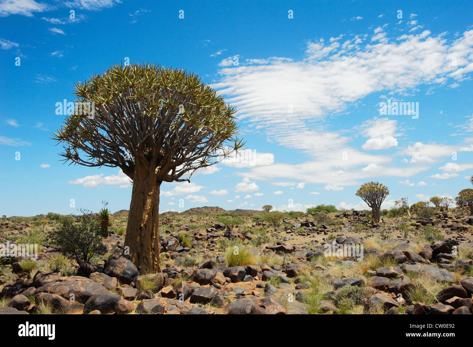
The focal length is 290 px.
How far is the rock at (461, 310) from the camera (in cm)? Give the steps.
Edges: (452, 313), (471, 313)
True size ≈ 35.2 cm
Size in the image = 471 − 452 = 19 px
Distance from the camera = focal length × true size / size in the image = 290 × 35.2 / 19 = 537.3 cm
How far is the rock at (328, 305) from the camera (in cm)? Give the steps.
Edges: (319, 309), (335, 309)
True size ≈ 35.4 cm
Size in the image = 335 − 319 = 16 px
Distance from the camera = focal length × true size / size in the image = 290 × 35.4 / 16 = 641.6 cm
